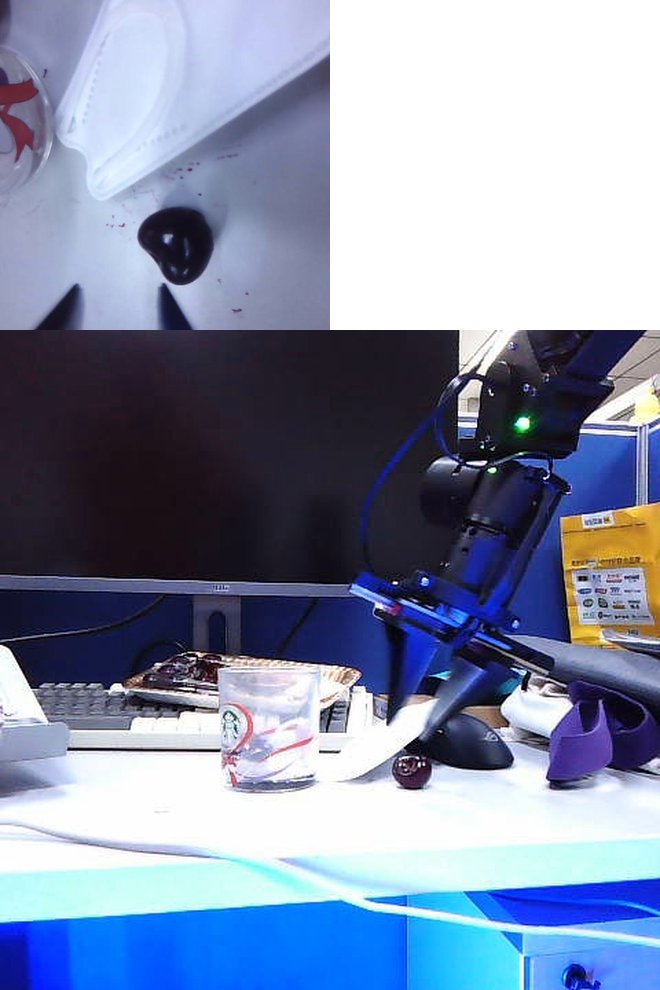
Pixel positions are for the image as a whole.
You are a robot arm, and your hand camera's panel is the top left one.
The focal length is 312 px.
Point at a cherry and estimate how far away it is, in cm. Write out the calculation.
Position in the image: (177, 243)
Edge pixels: (158, 211), (203, 271)
Apparent span = √((203 - 158)² + (271 - 211)²) = 75 px
True span ≈ 2.9 cm
Depth = focal length × true span / apparent span = 312 × 2.9 / 75 = 12.1 cm
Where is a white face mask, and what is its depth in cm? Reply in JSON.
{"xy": [201, 76], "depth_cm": 10.0}
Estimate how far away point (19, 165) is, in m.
0.14
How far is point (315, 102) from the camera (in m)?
0.11
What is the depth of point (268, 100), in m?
0.11
